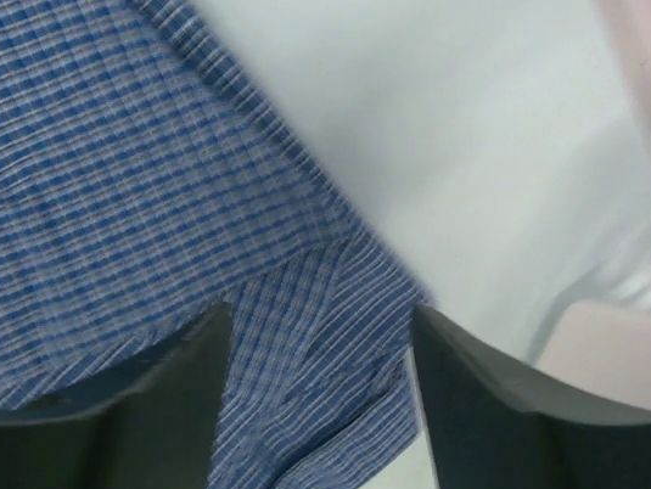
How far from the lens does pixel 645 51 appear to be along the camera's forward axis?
274 mm

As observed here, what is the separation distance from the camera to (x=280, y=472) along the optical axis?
246mm

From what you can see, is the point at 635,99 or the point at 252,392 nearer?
the point at 252,392

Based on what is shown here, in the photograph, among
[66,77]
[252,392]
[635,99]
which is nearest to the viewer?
[66,77]

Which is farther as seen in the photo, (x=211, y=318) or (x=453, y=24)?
(x=453, y=24)

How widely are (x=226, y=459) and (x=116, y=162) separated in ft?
0.49

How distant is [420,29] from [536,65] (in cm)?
7.0

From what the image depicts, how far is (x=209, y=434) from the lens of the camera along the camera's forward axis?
0.12 meters

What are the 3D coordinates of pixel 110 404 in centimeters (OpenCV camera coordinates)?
(-3.2, 2.4, 7.1)

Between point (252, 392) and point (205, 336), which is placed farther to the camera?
point (252, 392)

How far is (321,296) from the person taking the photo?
23.0 cm

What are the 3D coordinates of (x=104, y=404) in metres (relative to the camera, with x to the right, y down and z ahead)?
(-0.033, 0.024, 0.070)

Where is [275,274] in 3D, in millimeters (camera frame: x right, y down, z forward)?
(-24, 13, 223)

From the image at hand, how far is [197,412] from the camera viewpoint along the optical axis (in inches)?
4.20

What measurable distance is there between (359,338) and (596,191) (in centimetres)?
16.5

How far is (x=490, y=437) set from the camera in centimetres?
7.7

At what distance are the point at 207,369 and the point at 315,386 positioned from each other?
0.432 feet

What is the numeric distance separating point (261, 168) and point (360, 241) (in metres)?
0.06

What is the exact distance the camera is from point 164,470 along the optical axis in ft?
0.28

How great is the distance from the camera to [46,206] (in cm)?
19.6

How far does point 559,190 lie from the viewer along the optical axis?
269 millimetres

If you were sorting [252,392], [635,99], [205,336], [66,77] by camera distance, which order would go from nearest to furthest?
[205,336] → [66,77] → [252,392] → [635,99]

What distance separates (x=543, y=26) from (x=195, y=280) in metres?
0.22
